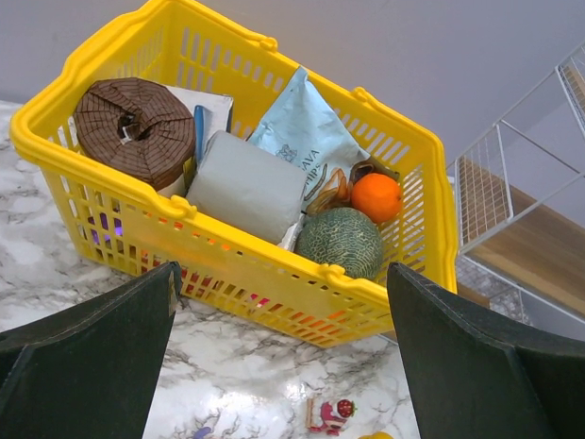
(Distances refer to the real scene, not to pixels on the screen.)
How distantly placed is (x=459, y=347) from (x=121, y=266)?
477 mm

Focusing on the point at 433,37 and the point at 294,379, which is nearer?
the point at 294,379

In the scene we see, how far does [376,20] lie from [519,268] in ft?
1.338

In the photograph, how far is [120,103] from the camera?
1.193 feet

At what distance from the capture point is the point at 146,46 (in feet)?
1.517

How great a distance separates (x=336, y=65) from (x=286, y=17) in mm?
119

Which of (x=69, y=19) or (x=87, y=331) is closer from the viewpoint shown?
(x=87, y=331)

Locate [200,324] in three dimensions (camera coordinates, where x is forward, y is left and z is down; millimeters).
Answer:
(508, 127, 145)

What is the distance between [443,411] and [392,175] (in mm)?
522

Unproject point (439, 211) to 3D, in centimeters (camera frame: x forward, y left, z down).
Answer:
(47.5, -19.0, -1.0)

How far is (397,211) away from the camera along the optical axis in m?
0.537

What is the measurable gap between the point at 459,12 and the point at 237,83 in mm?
356

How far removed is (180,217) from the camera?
1.017 ft

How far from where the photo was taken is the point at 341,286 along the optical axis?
338 mm

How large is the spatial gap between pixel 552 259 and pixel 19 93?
0.825 m

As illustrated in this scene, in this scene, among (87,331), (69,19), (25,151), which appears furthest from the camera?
(69,19)

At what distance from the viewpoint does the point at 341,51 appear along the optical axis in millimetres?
594

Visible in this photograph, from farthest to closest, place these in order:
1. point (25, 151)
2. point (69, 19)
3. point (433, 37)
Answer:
point (433, 37) > point (69, 19) > point (25, 151)

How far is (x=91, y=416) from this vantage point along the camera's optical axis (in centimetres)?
8.8

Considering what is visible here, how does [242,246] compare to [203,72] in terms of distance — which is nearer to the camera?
[242,246]

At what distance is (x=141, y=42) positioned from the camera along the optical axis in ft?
1.442

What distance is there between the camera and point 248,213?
0.388 m

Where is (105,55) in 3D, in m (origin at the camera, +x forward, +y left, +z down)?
(0.377, 0.190, -0.167)
